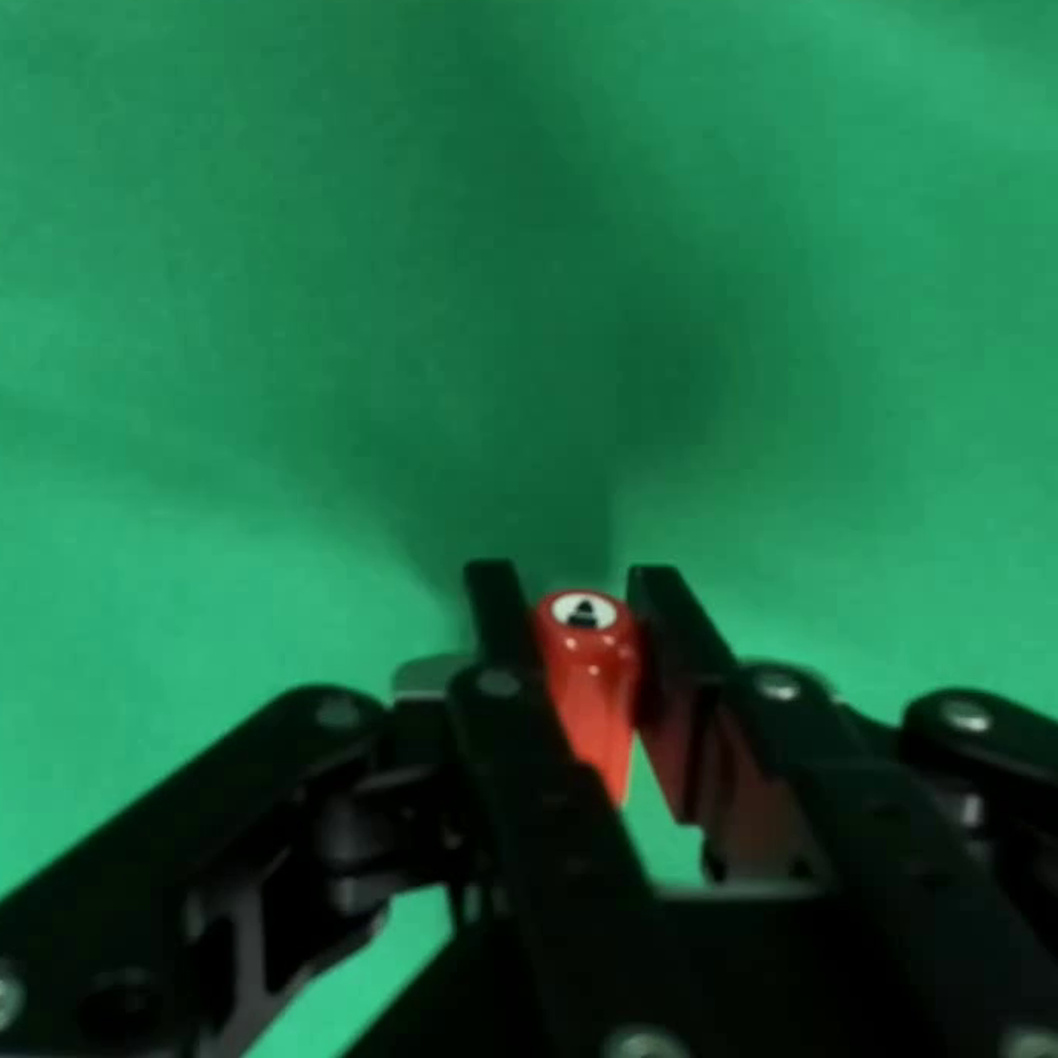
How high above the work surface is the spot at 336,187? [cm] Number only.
0.0

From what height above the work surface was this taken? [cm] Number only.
16.6

